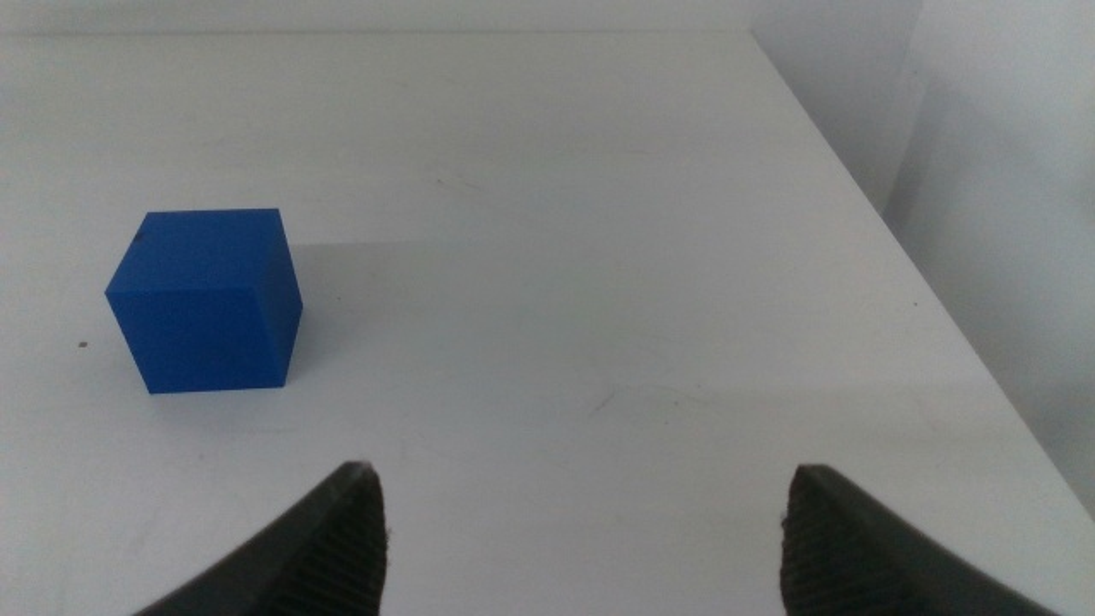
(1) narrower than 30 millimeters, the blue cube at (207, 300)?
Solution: no
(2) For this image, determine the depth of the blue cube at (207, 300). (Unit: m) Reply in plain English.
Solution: The estimated depth of the blue cube at (207, 300) from the camera is 0.274 meters.
